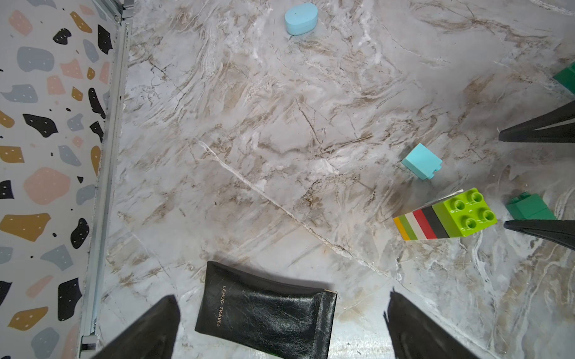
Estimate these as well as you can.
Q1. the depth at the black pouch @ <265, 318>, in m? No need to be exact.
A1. 0.27 meters

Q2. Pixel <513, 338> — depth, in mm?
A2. 259 millimeters

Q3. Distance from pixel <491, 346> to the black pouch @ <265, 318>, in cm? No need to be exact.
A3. 28 centimeters

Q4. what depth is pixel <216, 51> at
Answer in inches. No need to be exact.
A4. 16 inches

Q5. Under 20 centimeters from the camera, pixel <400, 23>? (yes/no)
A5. No

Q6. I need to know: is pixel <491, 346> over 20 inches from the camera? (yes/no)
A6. No

